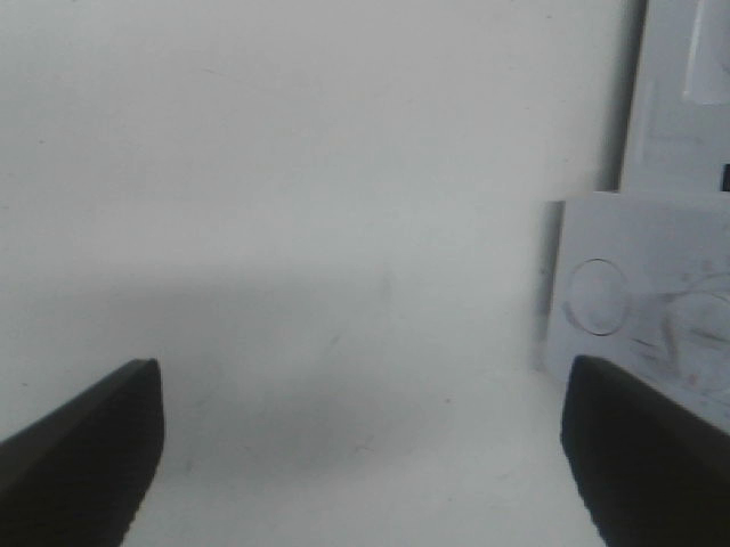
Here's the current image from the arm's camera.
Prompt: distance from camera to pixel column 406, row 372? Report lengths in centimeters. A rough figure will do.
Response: 29 centimeters

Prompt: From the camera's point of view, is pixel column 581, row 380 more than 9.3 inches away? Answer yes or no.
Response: no

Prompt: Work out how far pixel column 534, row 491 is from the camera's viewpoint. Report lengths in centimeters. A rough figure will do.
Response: 34 centimeters

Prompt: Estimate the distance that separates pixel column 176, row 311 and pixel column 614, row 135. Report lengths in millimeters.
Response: 242 millimeters

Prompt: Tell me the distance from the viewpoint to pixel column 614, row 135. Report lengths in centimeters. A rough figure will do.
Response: 31 centimeters

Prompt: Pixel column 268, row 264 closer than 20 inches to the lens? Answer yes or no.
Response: yes

